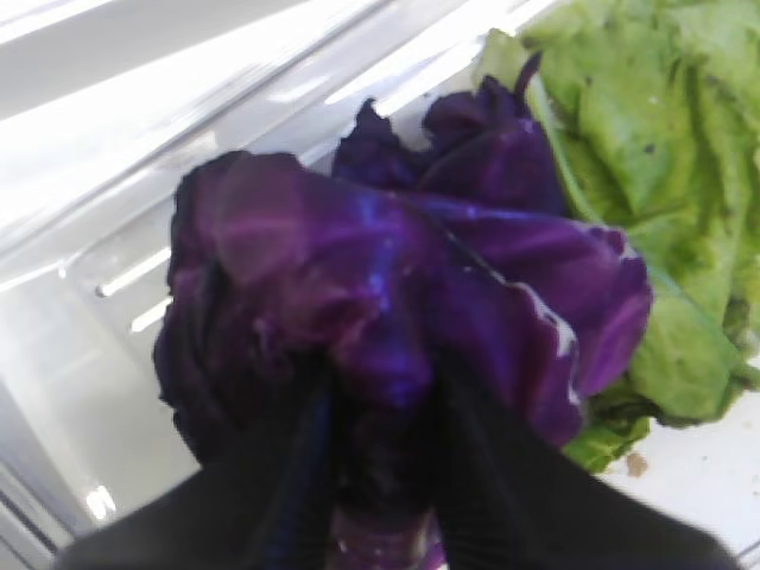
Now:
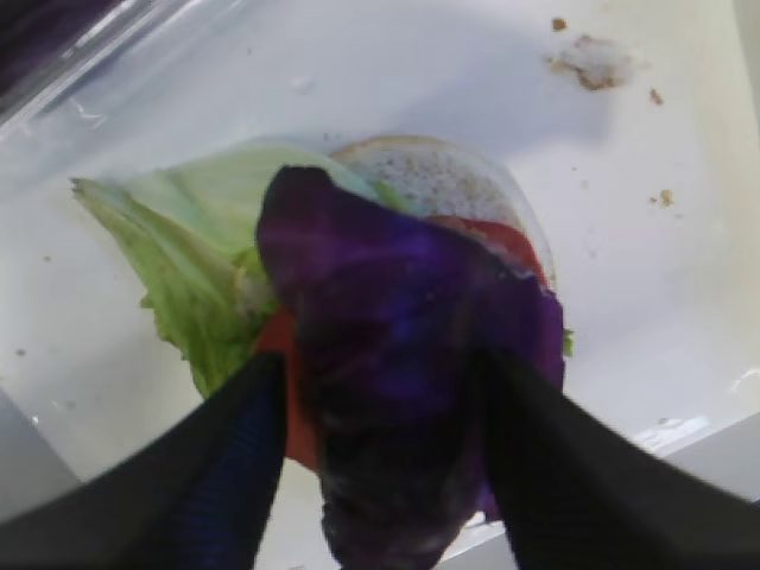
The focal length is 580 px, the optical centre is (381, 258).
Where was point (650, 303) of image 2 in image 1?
out of view
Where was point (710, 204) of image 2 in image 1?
out of view
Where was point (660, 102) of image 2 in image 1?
out of view
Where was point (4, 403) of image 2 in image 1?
out of view
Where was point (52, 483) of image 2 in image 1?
out of view
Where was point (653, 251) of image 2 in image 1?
out of view
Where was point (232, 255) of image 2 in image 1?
out of view
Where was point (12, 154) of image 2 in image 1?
out of view
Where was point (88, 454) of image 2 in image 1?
out of view
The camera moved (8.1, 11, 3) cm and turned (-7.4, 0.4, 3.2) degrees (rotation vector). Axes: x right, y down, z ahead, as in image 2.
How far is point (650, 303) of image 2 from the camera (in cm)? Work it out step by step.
Match in image 1: out of view, so can't triangulate
Depth by eye ≈ 18.8 cm
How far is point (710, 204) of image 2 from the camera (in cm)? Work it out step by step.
Match in image 1: out of view, so can't triangulate
Depth by eye ≈ 17.8 cm
